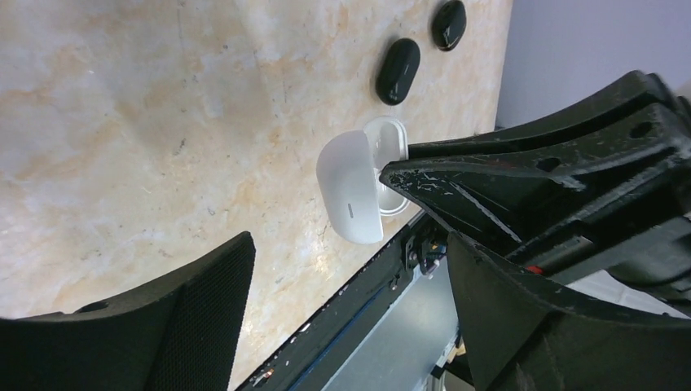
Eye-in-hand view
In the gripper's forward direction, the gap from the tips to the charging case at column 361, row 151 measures thirty-seven millimetres.
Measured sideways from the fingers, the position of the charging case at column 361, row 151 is four millimetres to the right.
